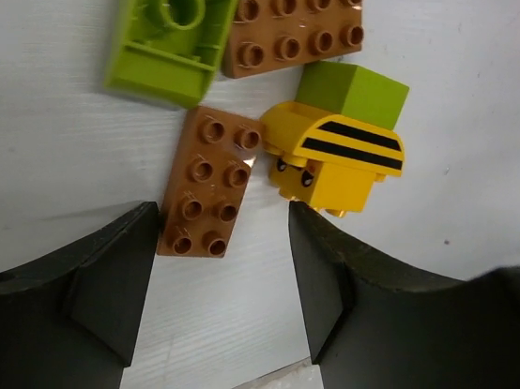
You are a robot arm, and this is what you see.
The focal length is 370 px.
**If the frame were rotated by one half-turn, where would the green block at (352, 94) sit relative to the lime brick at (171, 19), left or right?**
left

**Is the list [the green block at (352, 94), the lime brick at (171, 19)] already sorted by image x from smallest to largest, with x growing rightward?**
no

